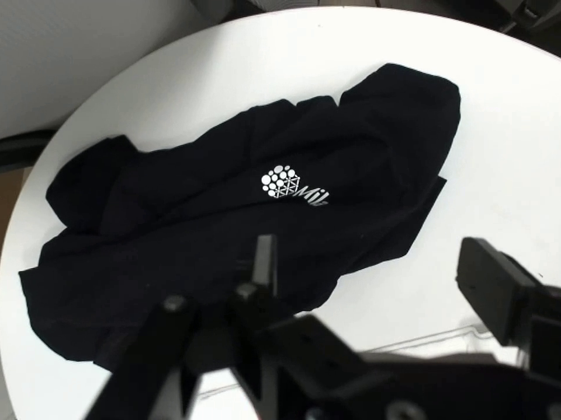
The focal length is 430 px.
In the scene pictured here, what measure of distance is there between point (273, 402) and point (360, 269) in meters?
0.341

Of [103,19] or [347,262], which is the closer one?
[103,19]

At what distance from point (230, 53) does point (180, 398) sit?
416 millimetres

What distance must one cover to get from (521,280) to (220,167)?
0.358 meters

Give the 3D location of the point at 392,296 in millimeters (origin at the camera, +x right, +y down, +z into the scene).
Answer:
(118, 91, 448)

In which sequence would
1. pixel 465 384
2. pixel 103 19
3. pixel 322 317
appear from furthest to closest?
pixel 322 317 > pixel 103 19 > pixel 465 384

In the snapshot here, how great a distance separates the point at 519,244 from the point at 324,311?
0.208 meters

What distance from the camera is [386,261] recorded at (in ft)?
1.456

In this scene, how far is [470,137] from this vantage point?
1.304ft

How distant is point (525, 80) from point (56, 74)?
427 mm

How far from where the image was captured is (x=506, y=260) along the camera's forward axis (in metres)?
0.143

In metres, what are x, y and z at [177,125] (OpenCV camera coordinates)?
(-0.115, -0.096, 0.485)

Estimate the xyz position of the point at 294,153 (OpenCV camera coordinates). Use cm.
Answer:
(1.3, -5.5, 41.0)

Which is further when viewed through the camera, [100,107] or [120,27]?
[100,107]

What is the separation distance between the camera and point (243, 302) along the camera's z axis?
4.58 inches

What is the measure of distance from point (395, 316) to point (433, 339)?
0.044 meters

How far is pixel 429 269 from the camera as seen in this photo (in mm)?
432

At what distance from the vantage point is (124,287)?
0.465m

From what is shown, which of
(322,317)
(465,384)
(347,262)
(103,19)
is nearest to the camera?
(465,384)

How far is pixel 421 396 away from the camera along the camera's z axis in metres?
0.078

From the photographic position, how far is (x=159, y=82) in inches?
18.95

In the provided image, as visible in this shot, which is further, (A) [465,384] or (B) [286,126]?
(B) [286,126]

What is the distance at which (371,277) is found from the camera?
17.79 inches
